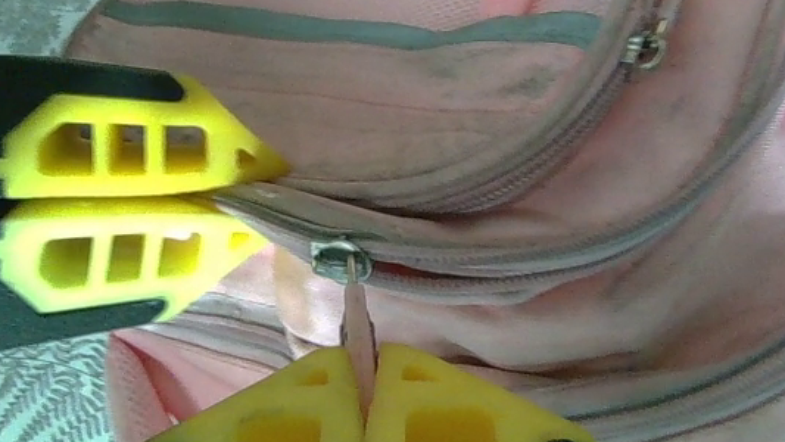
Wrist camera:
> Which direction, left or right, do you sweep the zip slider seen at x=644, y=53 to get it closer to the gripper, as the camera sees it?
Left
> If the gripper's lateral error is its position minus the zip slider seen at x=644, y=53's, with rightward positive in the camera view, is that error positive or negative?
Negative
